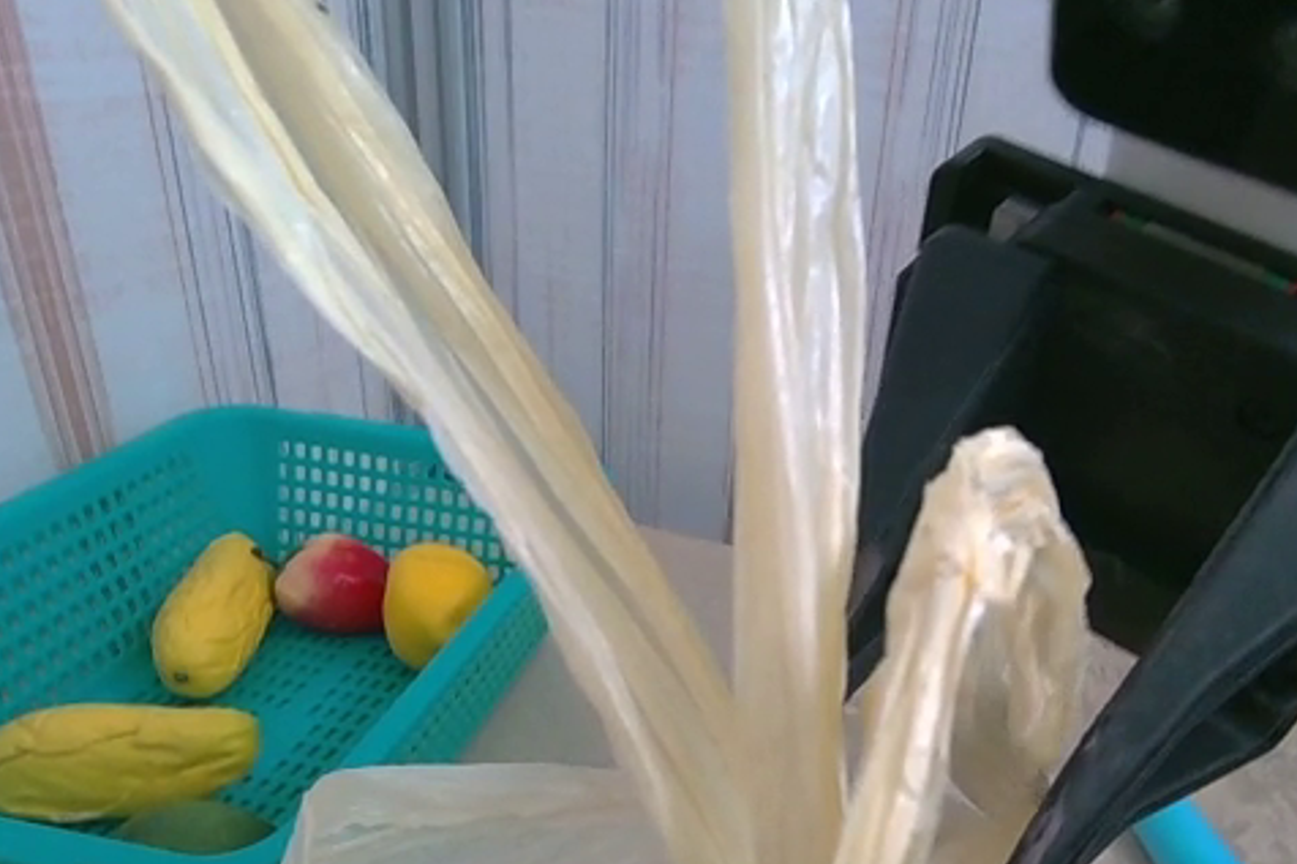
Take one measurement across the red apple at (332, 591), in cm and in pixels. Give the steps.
Actual span ≈ 5.5 cm
Endpoints: (332, 535), (332, 630)
Span in pixels = 630 - 535 = 95 px
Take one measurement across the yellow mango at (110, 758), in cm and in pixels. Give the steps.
Actual span ≈ 4.9 cm
Endpoints: (110, 704), (110, 816)
Span in pixels = 816 - 704 = 112 px
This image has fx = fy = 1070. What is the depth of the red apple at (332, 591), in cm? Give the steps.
Distance = focal length × actual span / span in pixels = 1070 × 5.5 / 95 = 61.9 cm
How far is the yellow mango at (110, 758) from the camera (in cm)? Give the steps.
Distance = focal length × actual span / span in pixels = 1070 × 4.9 / 112 = 46.8 cm
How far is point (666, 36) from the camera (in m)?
0.686
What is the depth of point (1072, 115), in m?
0.639
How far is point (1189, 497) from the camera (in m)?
0.160
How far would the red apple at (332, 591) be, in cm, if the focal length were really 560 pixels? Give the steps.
Distance = focal length × actual span / span in pixels = 560 × 5.5 / 95 = 32.4 cm
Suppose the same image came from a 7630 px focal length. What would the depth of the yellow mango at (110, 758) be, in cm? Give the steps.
Distance = focal length × actual span / span in pixels = 7630 × 4.9 / 112 = 333.8 cm
